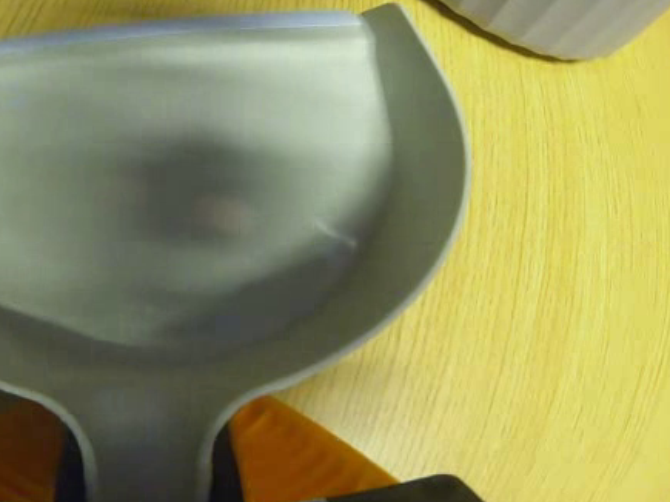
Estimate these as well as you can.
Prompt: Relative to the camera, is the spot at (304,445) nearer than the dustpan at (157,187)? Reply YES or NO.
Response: YES.

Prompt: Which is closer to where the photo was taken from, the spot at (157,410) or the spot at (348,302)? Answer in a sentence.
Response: Of the spot at (157,410) and the spot at (348,302), the one in front from the camera's view is the spot at (157,410).

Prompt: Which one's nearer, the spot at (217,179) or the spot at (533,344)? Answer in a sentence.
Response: Comparing the spot at (217,179) and the spot at (533,344), the smaller distance from the camera belongs to the spot at (217,179).

